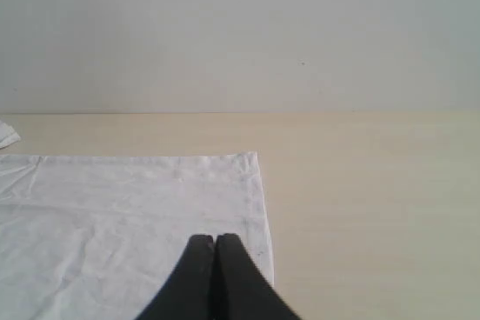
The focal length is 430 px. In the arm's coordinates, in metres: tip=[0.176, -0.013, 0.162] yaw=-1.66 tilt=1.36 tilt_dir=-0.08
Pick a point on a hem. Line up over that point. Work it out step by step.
Hem: pixel (262, 216)
Going straight down, the gripper lands: below the image
Offset right in the image ≈ 0.047 m
Offset up in the image ≈ 0.254 m
Image right, in the arm's axes = (cos(yaw), sin(yaw)) = (cos(-1.66), sin(-1.66)) = (-0.089, -0.996)
Image up, in the arm's axes = (-sin(yaw), cos(yaw)) = (0.996, -0.089)
Move = offset right · image right + offset up · image up = 0.047 · (-0.089, -0.996) + 0.254 · (0.996, -0.089) = (0.249, -0.069) m
Goal = tip + move = (0.176, -0.013) + (0.249, -0.069) = (0.425, -0.082) m
Distance to move = √(0.249² + (-0.069)²) = 0.258 m
Already lined up (within 0.02 m)? 0.258 ≥ 0.02, so no
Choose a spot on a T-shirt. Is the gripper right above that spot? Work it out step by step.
T-shirt: pixel (90, 233)
Going straight down, the gripper lands: below the image
Offset right in the image ≈ -0.126 m
Offset up in the image ≈ 0.234 m
Image right, in the arm's axes = (cos(yaw), sin(yaw)) = (cos(-1.66), sin(-1.66)) = (-0.089, -0.996)
Image up, in the arm's axes = (-sin(yaw), cos(yaw)) = (0.996, -0.089)
Move = offset right · image right + offset up · image up = -0.126 · (-0.089, -0.996) + 0.234 · (0.996, -0.089) = (0.244, 0.105) m
Goal = tip + move = (0.176, -0.013) + (0.244, 0.105) = (0.420, 0.092) m
Distance to move = √(0.244² + 0.105²) = 0.266 m
Lined up (within 0.02 m)? 0.266 ≥ 0.02, so no
